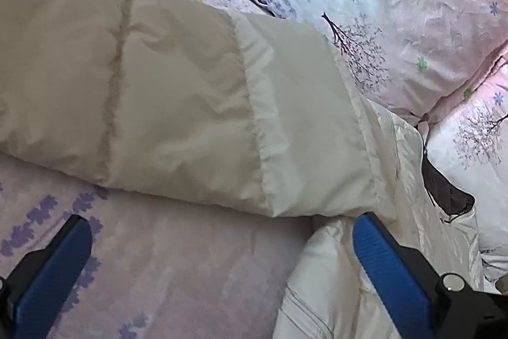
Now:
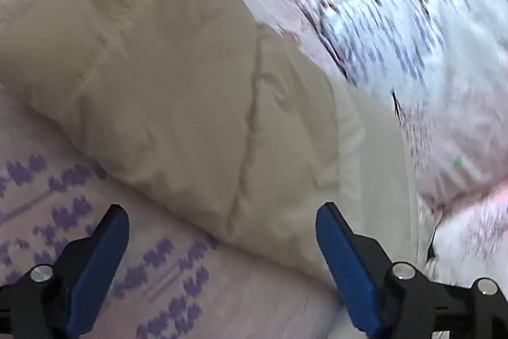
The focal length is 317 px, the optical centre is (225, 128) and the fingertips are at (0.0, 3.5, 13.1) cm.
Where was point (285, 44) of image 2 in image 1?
out of view
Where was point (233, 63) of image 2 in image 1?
[85, 23]
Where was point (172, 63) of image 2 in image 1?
[15, 38]
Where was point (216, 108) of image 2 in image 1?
[67, 65]
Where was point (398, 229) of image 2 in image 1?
[341, 141]
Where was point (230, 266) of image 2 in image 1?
[126, 213]
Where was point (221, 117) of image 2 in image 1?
[74, 71]
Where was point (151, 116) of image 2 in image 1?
[2, 87]
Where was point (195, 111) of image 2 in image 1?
[44, 72]
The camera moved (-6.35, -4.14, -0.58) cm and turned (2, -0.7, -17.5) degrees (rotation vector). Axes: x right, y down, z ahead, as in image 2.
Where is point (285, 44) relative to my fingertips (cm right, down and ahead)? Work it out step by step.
In image 1: out of view, so can't triangulate
Estimated depth ~ 24.6 cm
Right of the camera ~ 4.8 cm
Down from the camera ~ -6.7 cm
Offset = (right, down, depth) - fingertips = (4.8, -6.7, 24.6) - (0.0, 3.5, 13.1) = (4.8, -10.2, 11.5) cm
Between the fingers? no
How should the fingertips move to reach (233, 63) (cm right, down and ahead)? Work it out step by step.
In image 1: (85, 23)
Lens distortion: too large to triangulate
Estimated depth ~ 17.8 cm
Right of the camera = (x - centre x) * depth / focal length = (233 - 225) * 17.8 / 317 = 0.4 cm
Down from the camera = (y - centre y) * depth / focal length = (63 - 128) * 17.8 / 317 = -3.6 cm
Offset = (right, down, depth) - fingertips = (0.4, -3.6, 17.8) - (0.0, 3.5, 13.1) = (0.4, -7.1, 4.7) cm
Between the fingers? no
